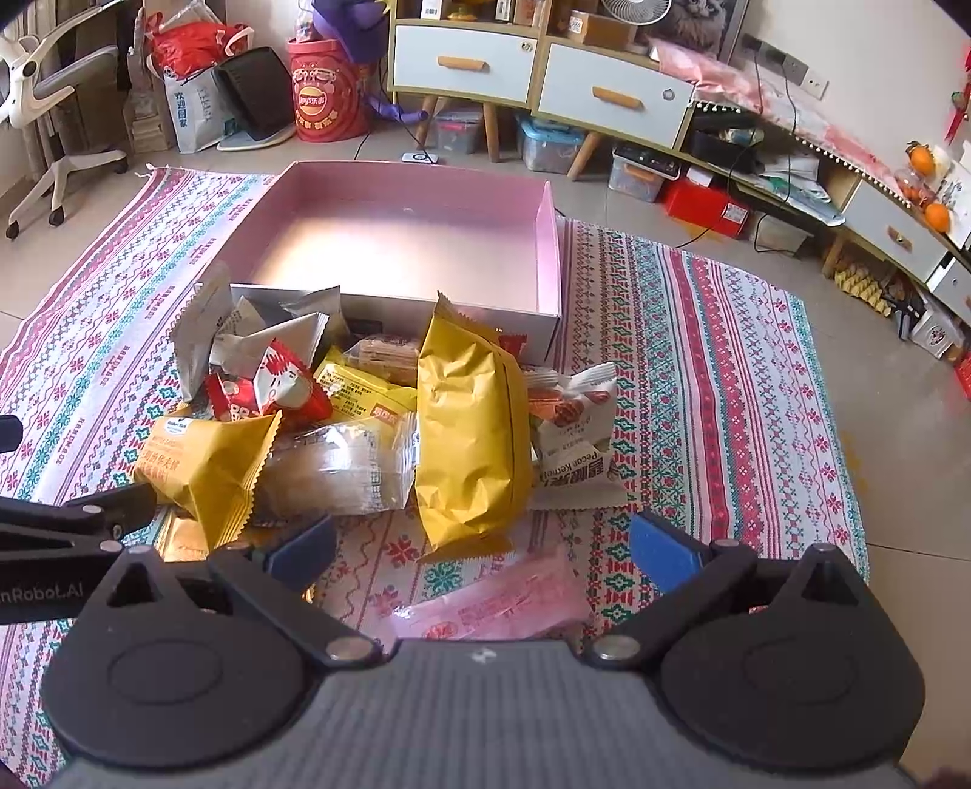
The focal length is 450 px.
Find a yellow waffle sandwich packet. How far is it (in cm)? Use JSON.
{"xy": [473, 480], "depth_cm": 18.5}
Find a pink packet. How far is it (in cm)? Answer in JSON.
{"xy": [537, 595], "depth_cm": 19.4}
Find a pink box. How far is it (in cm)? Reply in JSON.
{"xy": [395, 233], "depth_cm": 37.8}
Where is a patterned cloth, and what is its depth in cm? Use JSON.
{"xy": [726, 442], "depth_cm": 29.2}
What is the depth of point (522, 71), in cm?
88.3
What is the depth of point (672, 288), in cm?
38.2
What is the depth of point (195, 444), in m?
0.185
